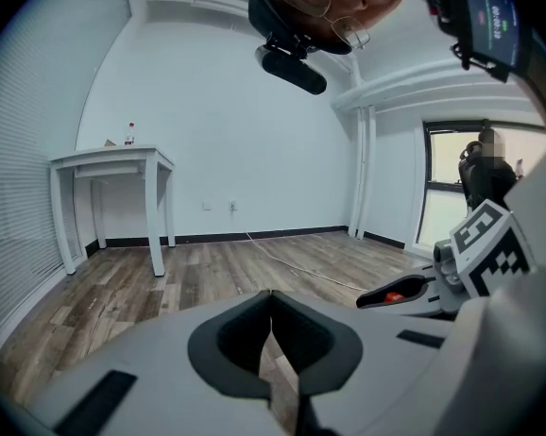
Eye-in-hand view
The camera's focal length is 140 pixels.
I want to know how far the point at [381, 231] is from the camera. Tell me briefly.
Approximately 1.78 m.
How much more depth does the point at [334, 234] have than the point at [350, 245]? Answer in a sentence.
The gap is 0.47 m.
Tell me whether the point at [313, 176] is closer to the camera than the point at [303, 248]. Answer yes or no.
No
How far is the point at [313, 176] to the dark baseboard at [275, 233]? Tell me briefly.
0.91 m or so.
